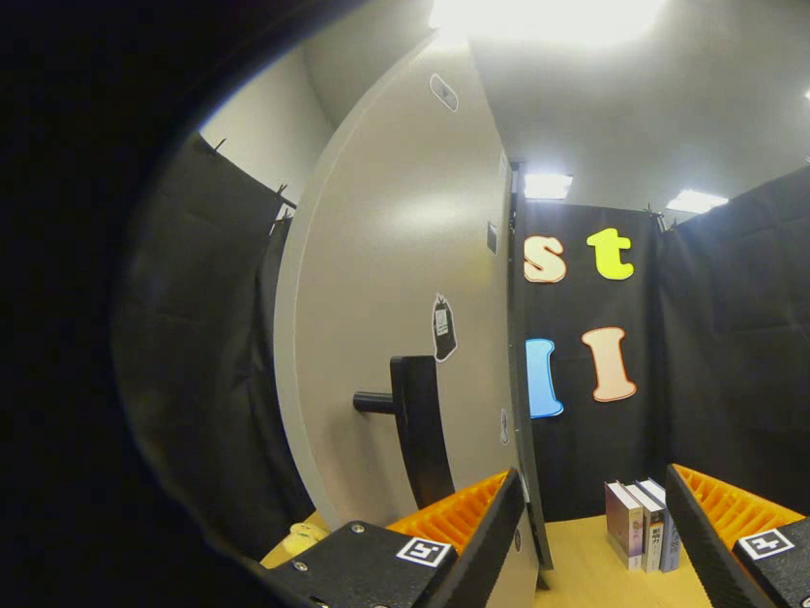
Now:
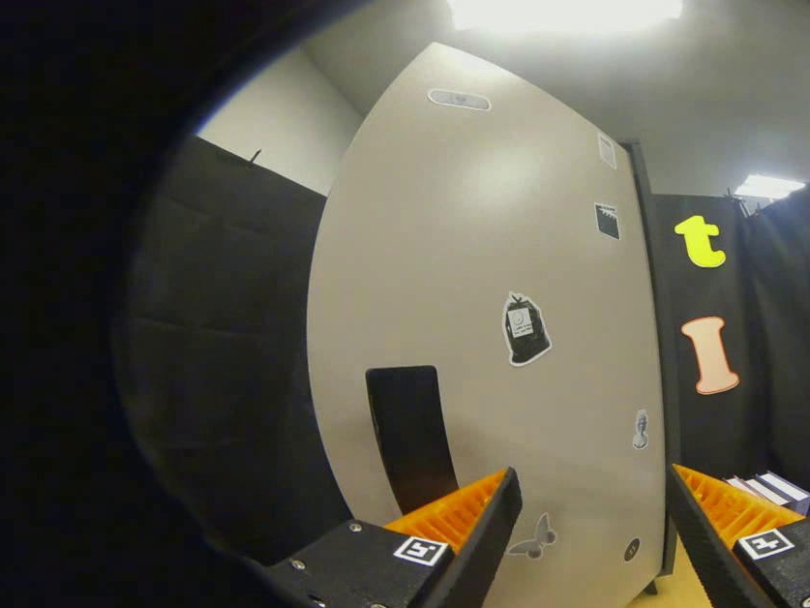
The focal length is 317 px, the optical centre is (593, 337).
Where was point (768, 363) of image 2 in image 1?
[668, 374]
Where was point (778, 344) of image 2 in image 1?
[677, 356]
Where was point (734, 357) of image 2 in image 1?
[632, 367]
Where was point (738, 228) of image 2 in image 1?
[651, 243]
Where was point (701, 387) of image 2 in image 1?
[598, 394]
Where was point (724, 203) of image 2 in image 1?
[641, 217]
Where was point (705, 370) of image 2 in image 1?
[602, 378]
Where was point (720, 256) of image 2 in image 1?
[628, 268]
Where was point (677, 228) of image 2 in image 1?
[589, 240]
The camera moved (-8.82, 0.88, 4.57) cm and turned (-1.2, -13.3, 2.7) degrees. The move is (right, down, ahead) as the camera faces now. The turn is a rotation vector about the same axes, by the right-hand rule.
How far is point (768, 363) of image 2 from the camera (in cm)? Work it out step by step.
Match in image 1: (668, 374)
Lens distortion: too large to triangulate
Depth by eye ≈ 102.1 cm
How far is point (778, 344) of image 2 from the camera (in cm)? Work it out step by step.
Match in image 1: (677, 356)
Lens distortion: too large to triangulate
Depth by eye ≈ 99.4 cm
